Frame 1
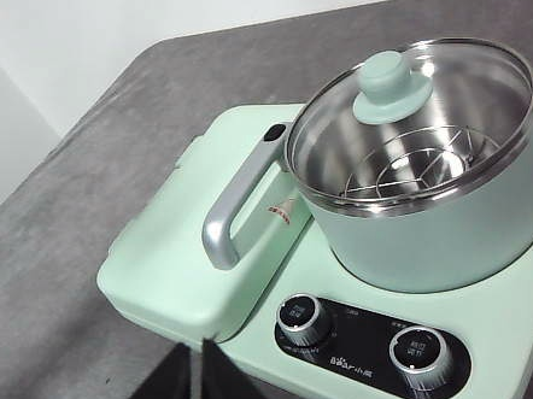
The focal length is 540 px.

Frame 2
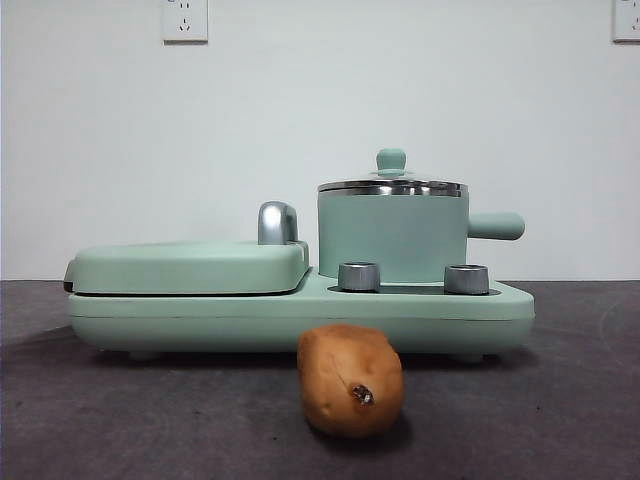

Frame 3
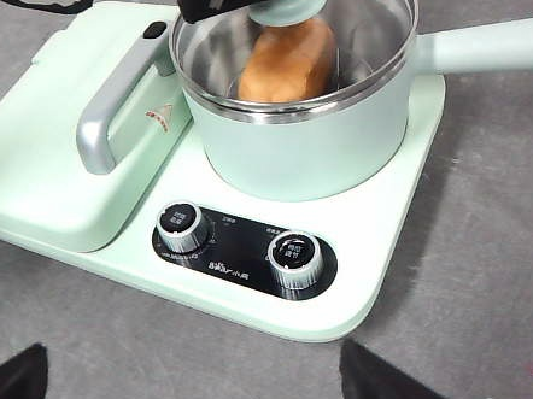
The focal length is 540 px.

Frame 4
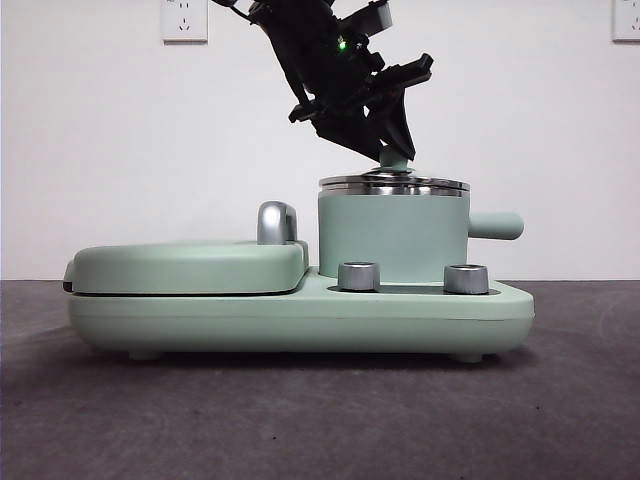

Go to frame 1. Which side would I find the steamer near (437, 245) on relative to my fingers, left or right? right
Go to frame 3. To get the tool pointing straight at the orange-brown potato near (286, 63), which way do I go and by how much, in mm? 60 millimeters right and 45 millimeters up
